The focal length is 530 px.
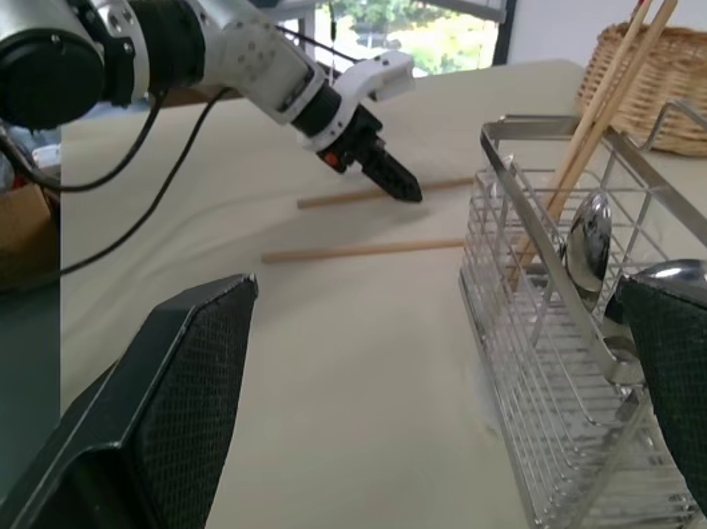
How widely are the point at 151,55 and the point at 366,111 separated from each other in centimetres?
19.1

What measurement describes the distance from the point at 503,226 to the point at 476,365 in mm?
106

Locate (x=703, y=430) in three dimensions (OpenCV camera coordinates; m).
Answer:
(0.051, 0.024, 0.076)

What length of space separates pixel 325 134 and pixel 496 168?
0.190 m

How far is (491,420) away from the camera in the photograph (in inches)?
12.29

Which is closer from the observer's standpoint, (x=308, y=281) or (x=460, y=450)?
(x=460, y=450)

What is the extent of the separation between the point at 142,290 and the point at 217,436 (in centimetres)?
34.7

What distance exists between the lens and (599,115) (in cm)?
31.3

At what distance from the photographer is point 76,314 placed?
1.240 feet

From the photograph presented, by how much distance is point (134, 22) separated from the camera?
321 mm

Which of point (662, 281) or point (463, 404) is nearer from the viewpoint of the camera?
point (662, 281)

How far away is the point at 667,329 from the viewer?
0.281 ft

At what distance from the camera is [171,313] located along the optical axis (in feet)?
0.244

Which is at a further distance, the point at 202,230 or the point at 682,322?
the point at 202,230

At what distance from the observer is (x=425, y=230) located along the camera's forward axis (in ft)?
1.547

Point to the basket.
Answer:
(568, 377)

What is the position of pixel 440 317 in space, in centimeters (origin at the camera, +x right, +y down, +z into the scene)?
(6.3, 3.8, 38.4)

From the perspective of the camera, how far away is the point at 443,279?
0.417 meters
